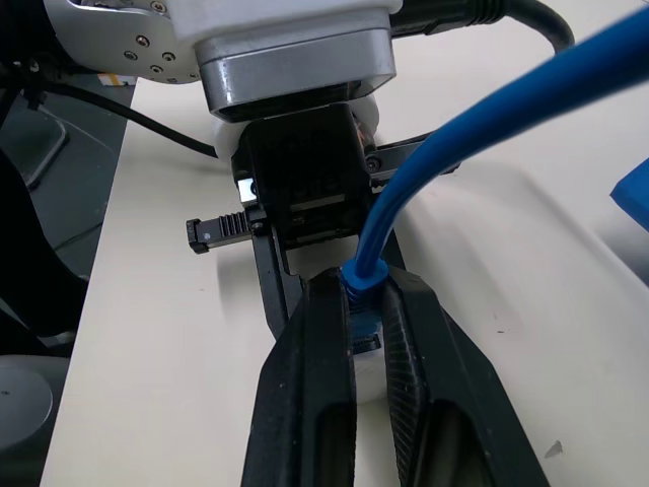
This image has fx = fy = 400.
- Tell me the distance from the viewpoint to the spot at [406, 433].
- 0.067 meters
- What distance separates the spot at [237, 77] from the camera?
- 0.079 meters
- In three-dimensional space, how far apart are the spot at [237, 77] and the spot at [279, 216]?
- 0.050 meters
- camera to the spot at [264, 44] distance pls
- 0.078 meters
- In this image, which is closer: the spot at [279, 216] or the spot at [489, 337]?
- the spot at [279, 216]
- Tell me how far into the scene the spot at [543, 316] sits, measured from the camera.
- 0.154 meters
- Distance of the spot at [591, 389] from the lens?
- 0.136 meters
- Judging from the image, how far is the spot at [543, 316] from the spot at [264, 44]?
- 0.141 meters
